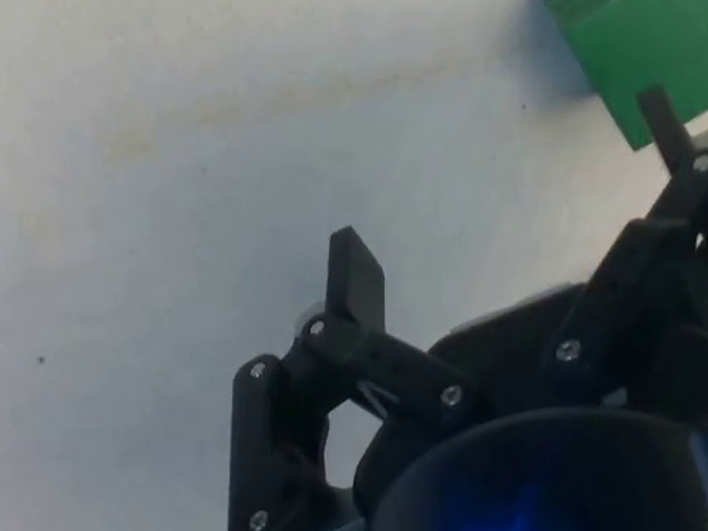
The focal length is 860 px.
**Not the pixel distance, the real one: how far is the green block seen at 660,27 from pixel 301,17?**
They're about 4.8 inches apart.

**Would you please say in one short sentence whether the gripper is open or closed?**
The gripper is open.

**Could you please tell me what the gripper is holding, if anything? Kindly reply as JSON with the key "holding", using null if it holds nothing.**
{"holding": null}

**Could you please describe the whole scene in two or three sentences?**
A black robotic gripper with visible screws reaches in from the lower right over a pale, whitish surface. A green block-like object sits in the top right corner, partly out of view. The surface has a faint yellowish streak and a few tiny dark specks.

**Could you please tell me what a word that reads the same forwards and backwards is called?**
A palindrome

